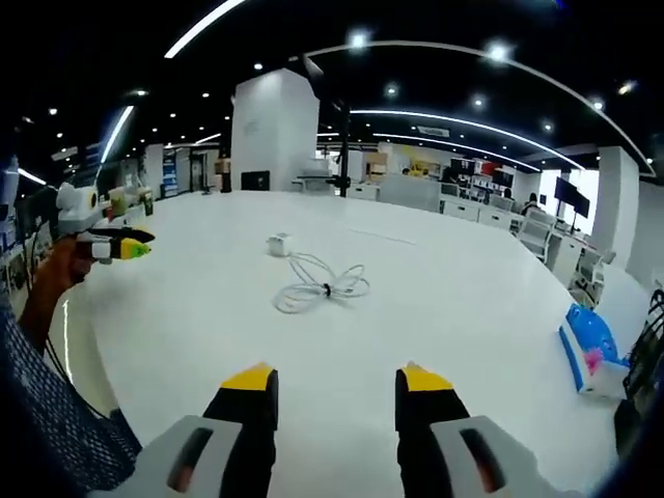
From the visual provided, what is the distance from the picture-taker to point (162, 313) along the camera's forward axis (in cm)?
21.0

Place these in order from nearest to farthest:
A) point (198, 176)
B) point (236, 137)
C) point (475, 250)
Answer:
point (475, 250) → point (236, 137) → point (198, 176)

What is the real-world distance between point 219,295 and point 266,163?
294.7 centimetres

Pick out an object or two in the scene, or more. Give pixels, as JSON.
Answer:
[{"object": "box", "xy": [589, 353]}]

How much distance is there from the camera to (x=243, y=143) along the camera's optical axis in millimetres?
2724

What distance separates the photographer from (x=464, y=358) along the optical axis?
0.182 metres

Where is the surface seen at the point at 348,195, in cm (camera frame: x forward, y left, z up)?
(247.4, -15.6, 78.0)

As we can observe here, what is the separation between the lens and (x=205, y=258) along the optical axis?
1.214 feet

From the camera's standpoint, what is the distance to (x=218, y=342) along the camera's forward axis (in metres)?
0.189

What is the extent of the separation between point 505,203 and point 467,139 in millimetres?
3052

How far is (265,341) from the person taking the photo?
200mm

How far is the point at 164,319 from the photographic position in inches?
7.95

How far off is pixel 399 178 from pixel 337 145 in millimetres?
3829

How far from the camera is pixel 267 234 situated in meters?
0.515

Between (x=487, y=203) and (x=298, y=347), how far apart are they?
12.143 feet

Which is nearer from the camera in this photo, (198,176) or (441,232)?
(441,232)

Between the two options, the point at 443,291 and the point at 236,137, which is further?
the point at 236,137

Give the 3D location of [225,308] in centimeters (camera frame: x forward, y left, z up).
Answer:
(24.2, 13.4, -5.7)
